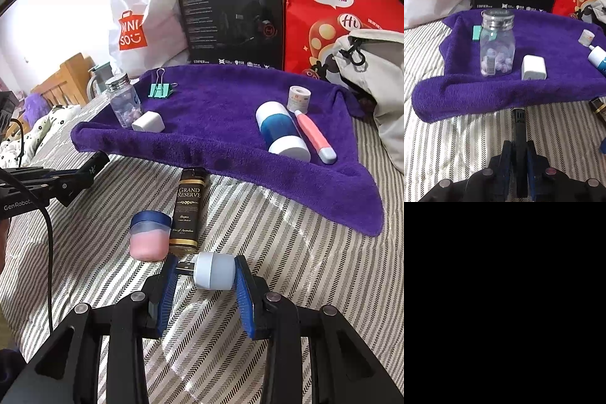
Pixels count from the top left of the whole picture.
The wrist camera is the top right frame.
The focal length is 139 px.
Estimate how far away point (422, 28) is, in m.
0.23
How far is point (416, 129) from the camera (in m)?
0.12
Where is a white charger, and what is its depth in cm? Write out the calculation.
Position in the image: (534, 67)
Endpoints: (521, 67), (545, 67)
Size in the image = 545 - 521 = 24 px
Physical size ≈ 2.8 cm
Depth = focal length · physical size / size in the image = 139 · 2.8 / 24 = 16.2 cm
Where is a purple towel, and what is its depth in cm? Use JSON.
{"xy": [542, 92], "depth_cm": 14.2}
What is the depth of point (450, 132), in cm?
13.1
